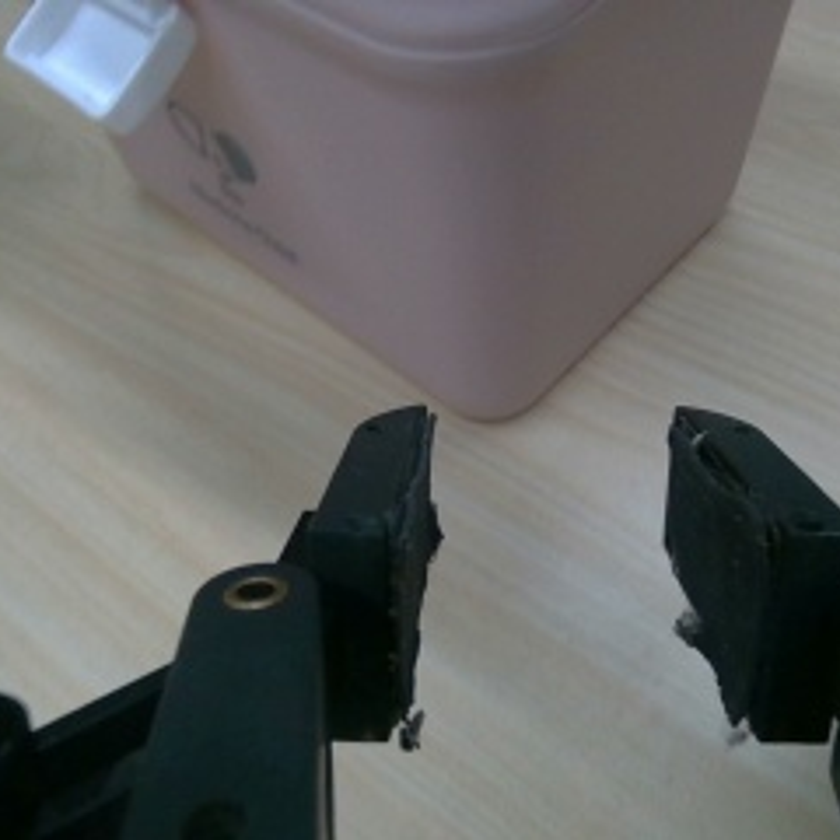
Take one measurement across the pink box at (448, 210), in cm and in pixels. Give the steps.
True size ~ 19.5 cm
Opposite edges: (180, 210), (722, 210)
Apparent size = 722 - 180 = 542 px
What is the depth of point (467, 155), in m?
0.154
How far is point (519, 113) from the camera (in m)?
0.148
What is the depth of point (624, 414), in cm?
24.0
